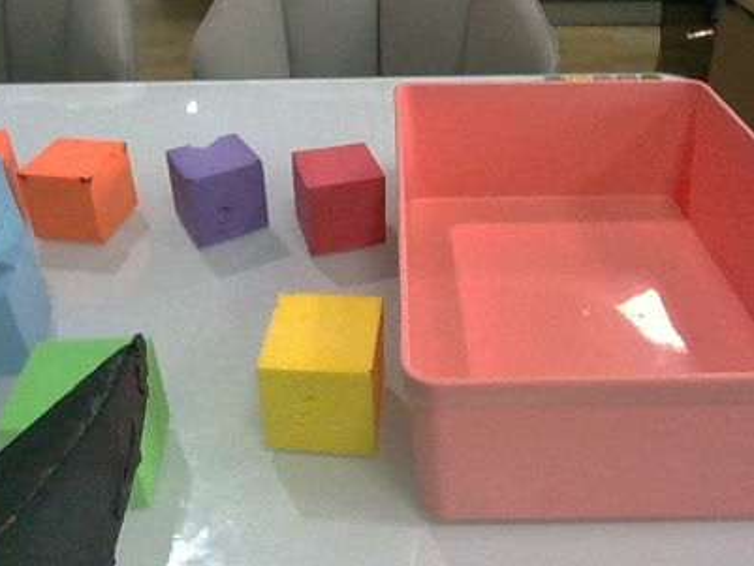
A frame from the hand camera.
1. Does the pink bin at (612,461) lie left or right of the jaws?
right
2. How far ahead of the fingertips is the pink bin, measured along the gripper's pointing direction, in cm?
15.5
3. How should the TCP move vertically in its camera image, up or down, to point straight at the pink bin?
down
